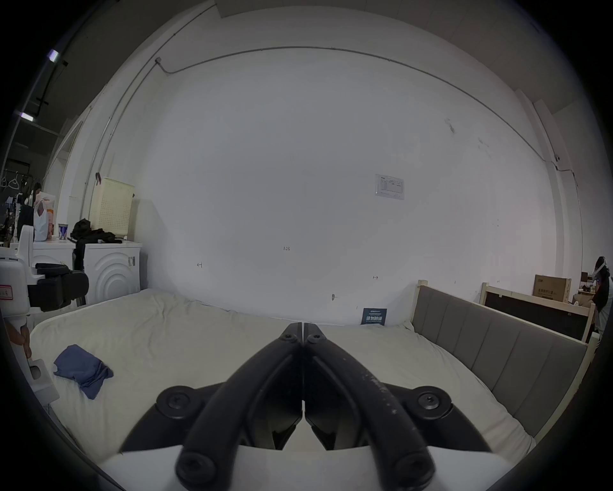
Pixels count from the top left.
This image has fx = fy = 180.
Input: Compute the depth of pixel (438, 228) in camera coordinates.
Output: 1152 mm
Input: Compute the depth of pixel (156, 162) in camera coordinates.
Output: 1218 mm
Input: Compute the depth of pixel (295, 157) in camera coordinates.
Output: 1178 mm
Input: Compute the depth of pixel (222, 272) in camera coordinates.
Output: 1181 mm
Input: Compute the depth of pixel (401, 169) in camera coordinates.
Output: 1165 mm
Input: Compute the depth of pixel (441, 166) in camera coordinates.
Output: 1151 mm
